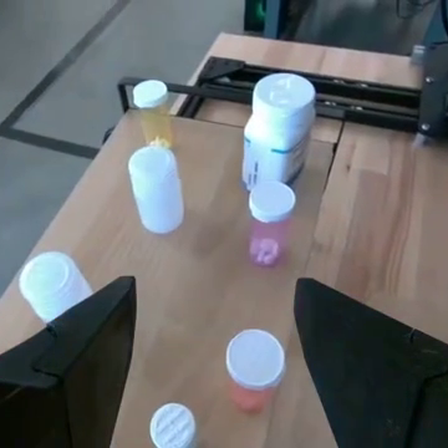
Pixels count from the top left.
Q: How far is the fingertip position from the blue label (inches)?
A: approx. 7.4 in
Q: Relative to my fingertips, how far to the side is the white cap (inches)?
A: right 0.8 in
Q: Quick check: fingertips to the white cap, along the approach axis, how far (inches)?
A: approx. 2.0 in
